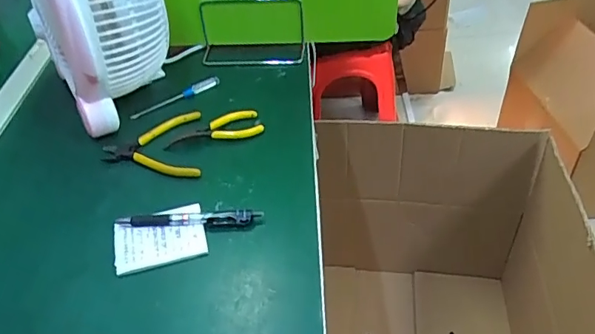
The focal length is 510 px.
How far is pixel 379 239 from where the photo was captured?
118.7 centimetres

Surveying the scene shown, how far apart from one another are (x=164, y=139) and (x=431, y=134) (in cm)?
53.4

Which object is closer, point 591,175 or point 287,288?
point 287,288

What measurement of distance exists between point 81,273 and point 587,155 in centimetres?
110.1

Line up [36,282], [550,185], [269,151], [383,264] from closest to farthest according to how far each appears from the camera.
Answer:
[36,282], [269,151], [550,185], [383,264]

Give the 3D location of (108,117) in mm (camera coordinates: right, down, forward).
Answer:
(-226, -60, 608)

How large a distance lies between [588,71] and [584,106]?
10.6 centimetres

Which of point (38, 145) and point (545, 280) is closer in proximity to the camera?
point (38, 145)

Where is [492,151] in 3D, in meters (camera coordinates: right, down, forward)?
(0.366, -0.030, 0.957)

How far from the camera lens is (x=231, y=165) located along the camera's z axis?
0.573 m

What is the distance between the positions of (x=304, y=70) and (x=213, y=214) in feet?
0.880

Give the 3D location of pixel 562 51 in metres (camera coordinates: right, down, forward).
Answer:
(0.679, -0.297, 1.308)

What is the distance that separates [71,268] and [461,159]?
0.734m

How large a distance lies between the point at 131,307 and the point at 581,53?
1307 millimetres

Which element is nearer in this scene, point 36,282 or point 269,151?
point 36,282

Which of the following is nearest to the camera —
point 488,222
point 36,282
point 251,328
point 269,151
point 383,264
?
point 251,328

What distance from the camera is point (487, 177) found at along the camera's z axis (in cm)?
101.9

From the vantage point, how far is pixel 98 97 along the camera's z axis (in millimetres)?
586

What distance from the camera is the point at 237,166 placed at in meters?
0.573

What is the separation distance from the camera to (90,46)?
20.82 inches

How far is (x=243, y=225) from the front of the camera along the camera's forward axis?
1.667 ft

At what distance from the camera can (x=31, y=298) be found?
1.555 feet

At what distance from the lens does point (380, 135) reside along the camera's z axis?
971mm
